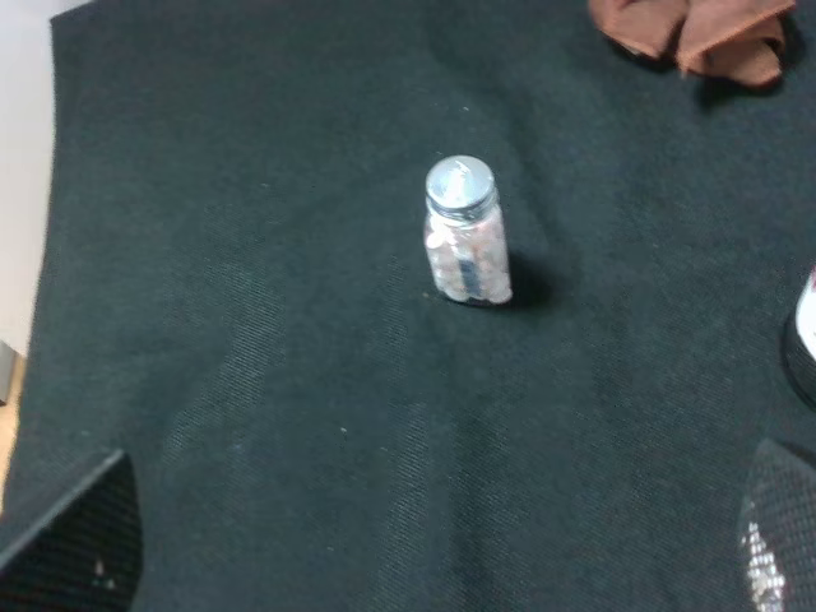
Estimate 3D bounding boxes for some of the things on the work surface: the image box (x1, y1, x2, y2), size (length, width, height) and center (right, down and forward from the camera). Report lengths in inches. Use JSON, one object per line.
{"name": "glass salt shaker", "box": [425, 156, 513, 306], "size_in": [1.6, 1.3, 3.3], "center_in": [1.2, -1.3, 15.3]}

